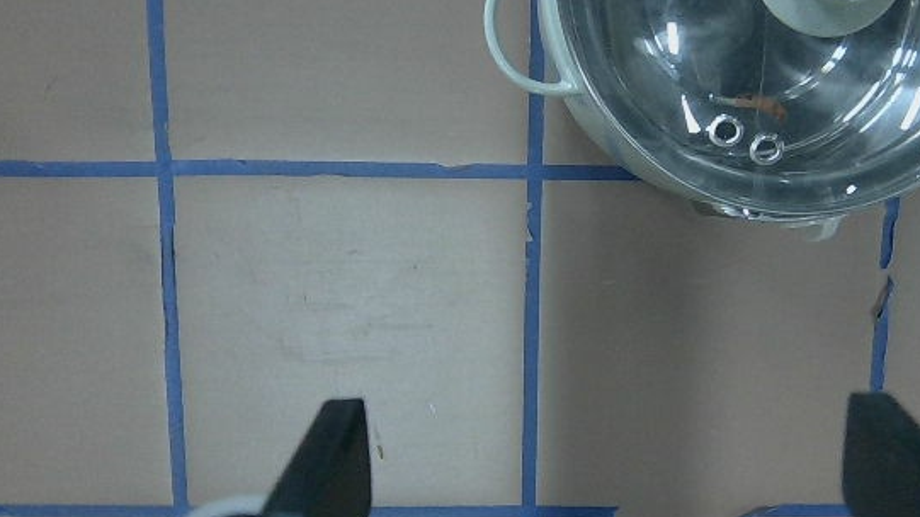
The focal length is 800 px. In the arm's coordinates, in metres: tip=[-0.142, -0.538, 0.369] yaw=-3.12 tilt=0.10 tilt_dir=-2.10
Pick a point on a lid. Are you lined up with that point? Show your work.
Lid: at (803, 5)
Where the gripper would land: (548, 217)
Offset right in the image ≈ 0.104 m
Offset up in the image ≈ 0.109 m
Image right, in the arm's axes = (cos(yaw), sin(yaw)) = (cos(-3.12), sin(-3.12)) = (-1.000, -0.022)
Image up, in the arm's axes = (-sin(yaw), cos(yaw)) = (0.022, -1.000)
Move = offset right * image right + offset up * image up = 0.104 * (-1.000, -0.022) + 0.109 * (0.022, -1.000) = (-0.102, -0.111) m
Target = tip + move = (-0.142, -0.538) + (-0.102, -0.111) = (-0.244, -0.649) m
Distance to move = sqrt((-0.102)^2 + (-0.111)^2) = 0.151 m
Lined up (within 0.02 m)? 0.151 >= 0.02, so no
